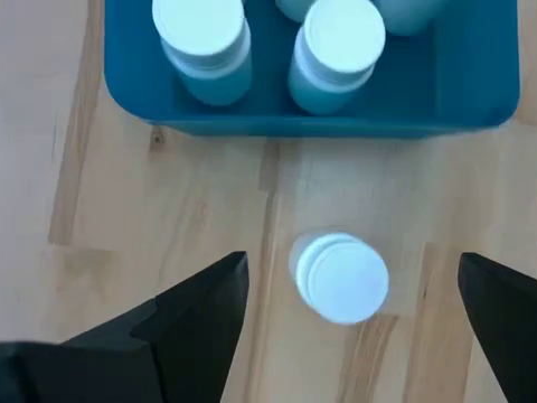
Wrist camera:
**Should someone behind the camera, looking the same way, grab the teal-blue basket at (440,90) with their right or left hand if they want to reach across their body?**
left

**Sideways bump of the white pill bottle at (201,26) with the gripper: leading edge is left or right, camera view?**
left

